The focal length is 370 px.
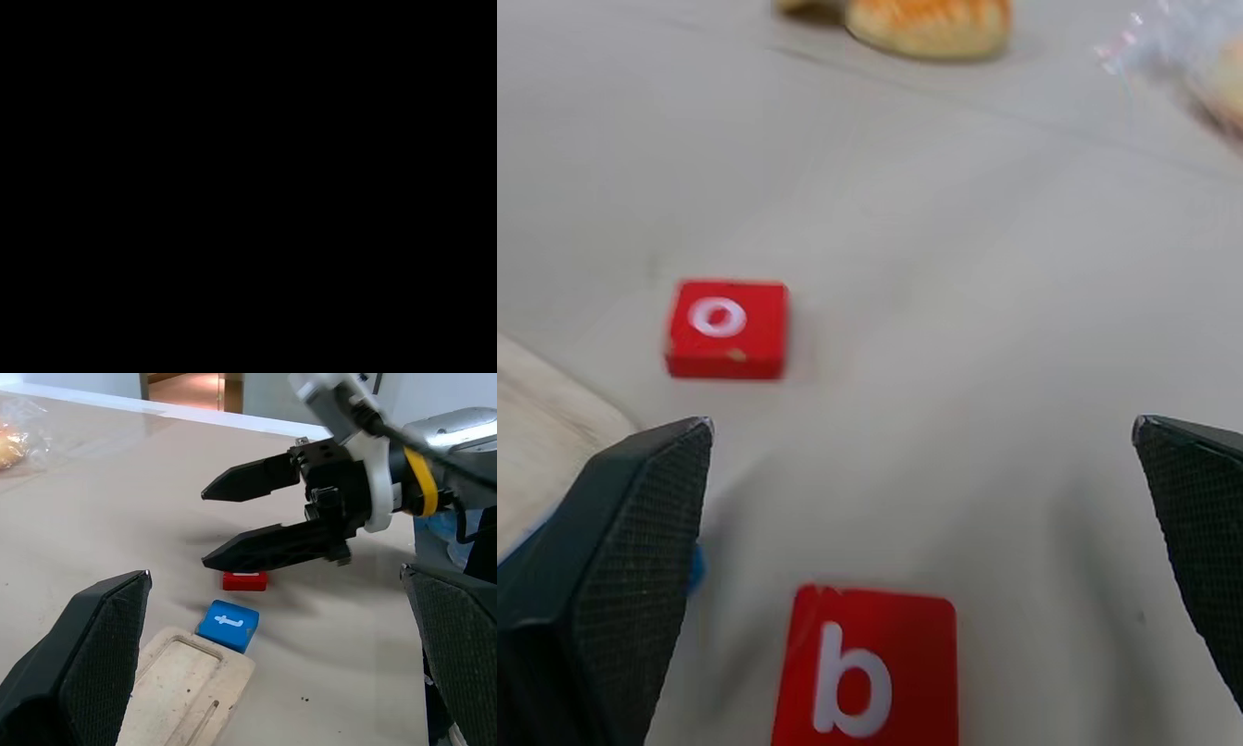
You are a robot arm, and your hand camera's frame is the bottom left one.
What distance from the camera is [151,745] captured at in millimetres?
155

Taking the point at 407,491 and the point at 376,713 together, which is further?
the point at 407,491

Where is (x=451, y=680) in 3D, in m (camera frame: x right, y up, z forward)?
(0.044, -0.026, 0.078)

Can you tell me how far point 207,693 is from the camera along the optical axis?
17.9cm

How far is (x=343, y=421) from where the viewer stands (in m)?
0.198

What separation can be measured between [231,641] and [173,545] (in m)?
0.111

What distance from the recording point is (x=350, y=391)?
18.6cm

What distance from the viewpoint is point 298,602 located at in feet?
0.793

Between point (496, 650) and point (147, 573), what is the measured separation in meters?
0.083

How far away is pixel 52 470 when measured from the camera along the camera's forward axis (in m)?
0.389

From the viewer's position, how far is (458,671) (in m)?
0.075

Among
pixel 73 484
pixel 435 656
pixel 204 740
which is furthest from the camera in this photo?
pixel 73 484

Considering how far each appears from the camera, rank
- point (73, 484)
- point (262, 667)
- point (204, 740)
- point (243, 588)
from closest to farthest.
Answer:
point (204, 740) < point (262, 667) < point (243, 588) < point (73, 484)

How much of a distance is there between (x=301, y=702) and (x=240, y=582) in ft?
0.287

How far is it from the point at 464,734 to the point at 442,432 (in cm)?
20.2

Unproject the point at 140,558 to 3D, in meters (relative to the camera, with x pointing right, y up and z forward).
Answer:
(-0.079, 0.001, 0.268)

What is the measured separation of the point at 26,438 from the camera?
448 millimetres

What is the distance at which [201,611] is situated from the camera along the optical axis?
22.8cm

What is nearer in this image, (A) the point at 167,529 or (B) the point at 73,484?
(A) the point at 167,529

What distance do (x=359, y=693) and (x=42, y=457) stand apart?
419mm

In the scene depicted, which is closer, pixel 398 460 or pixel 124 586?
pixel 124 586

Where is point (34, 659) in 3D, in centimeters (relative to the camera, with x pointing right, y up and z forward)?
(-3.6, -1.7, 6.1)

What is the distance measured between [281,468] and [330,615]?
0.112 meters
